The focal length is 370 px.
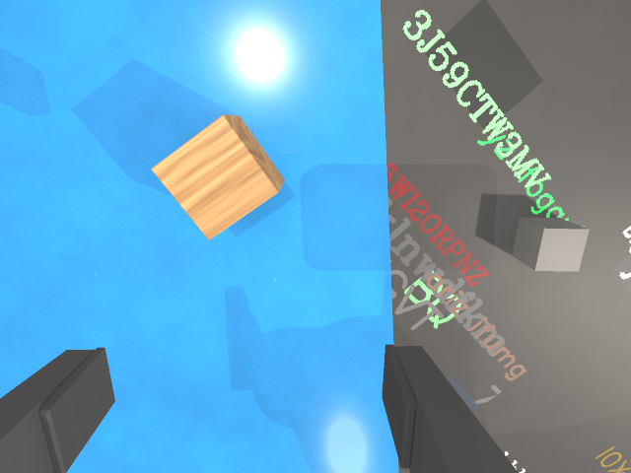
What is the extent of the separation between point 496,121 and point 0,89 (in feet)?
0.778

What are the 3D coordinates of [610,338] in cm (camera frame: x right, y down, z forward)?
(17.4, 6.0, 21.8)

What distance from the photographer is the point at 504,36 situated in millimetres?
170

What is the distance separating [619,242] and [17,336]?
1.118ft

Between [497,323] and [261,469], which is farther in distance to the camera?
[261,469]

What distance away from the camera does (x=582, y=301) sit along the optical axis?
0.211 m

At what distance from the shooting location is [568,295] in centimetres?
20.9

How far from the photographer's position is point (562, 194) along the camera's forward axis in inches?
7.57

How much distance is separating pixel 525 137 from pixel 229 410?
0.228 m

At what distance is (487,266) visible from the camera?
0.668ft

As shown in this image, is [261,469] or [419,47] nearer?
[419,47]

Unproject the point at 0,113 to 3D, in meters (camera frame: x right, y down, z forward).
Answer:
(-0.151, -0.059, 0.177)

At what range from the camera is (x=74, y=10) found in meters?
0.165

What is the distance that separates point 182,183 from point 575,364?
0.244m

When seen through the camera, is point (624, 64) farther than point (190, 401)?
No

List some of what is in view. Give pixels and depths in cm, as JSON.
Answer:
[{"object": "cube", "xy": [220, 174], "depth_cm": 15.0}, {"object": "block", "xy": [549, 243], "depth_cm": 17.7}]

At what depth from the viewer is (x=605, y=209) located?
0.639 feet

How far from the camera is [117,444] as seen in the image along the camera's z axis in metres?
0.237
